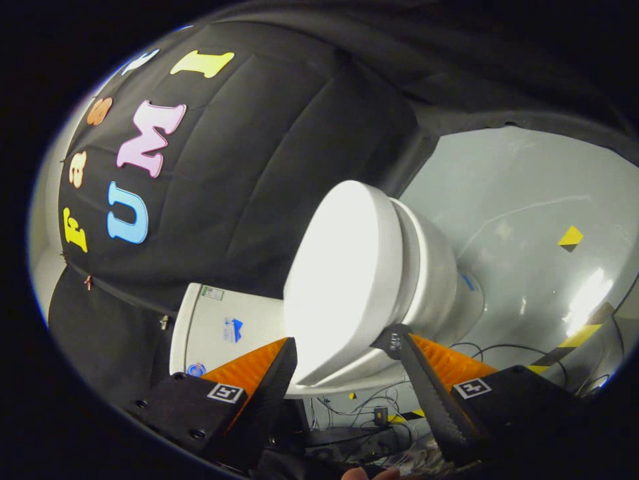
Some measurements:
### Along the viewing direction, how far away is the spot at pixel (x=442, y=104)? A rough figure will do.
It's 591 mm away.

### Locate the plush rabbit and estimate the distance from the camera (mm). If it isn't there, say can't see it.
can't see it

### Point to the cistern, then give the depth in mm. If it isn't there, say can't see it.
(x=217, y=330), 450 mm

